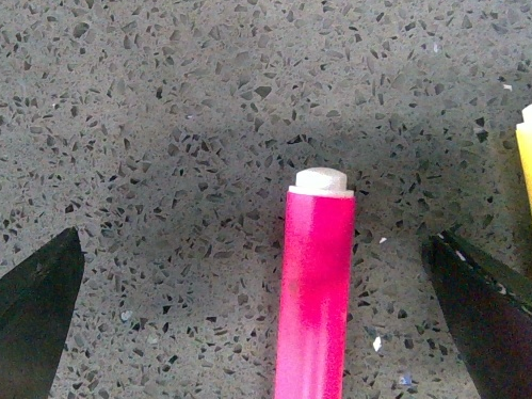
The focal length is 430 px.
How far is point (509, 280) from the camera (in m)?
0.078
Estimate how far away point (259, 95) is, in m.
0.108
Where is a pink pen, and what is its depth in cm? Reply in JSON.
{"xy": [321, 206], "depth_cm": 9.3}
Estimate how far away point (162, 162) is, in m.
0.111
